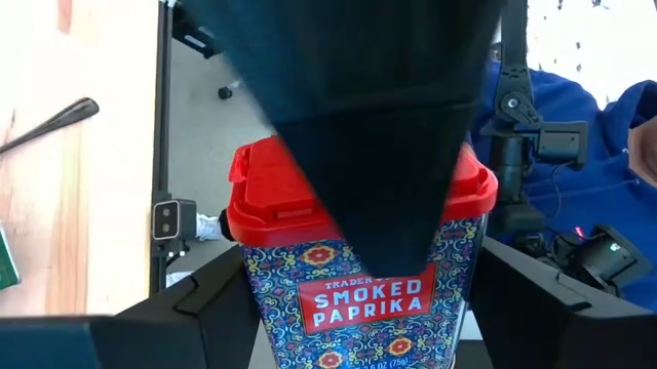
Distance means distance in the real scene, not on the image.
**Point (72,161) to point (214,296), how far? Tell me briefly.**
Close to 14.4 in.

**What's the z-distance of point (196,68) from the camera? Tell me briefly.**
Maybe 59.2 in.

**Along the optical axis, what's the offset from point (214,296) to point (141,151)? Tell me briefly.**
I'd say 13.1 in.

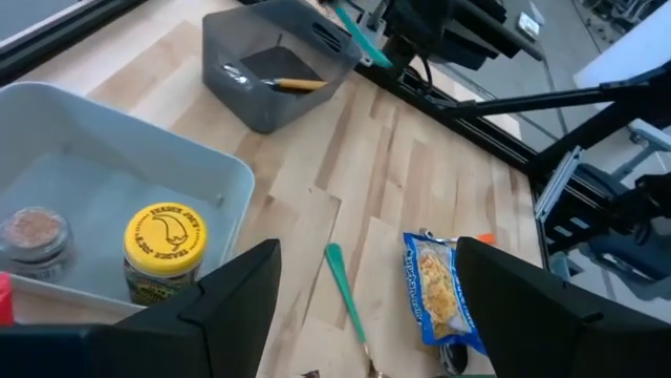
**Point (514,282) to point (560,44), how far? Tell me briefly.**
Close to 212.2 in.

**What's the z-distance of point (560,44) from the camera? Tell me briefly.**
Maybe 168.5 in.

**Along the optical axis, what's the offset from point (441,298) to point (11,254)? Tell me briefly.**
I'd say -5.8 in.

